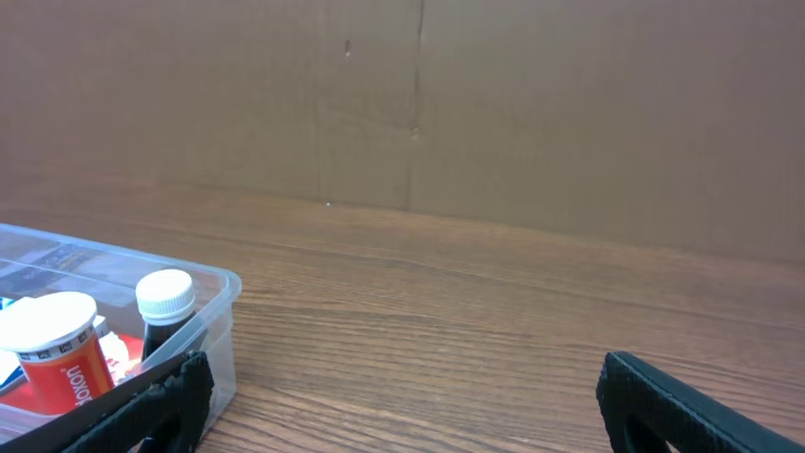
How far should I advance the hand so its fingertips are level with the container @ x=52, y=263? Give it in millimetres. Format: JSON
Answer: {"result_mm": 210}
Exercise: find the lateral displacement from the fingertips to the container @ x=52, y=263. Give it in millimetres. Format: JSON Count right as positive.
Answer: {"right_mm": -282}
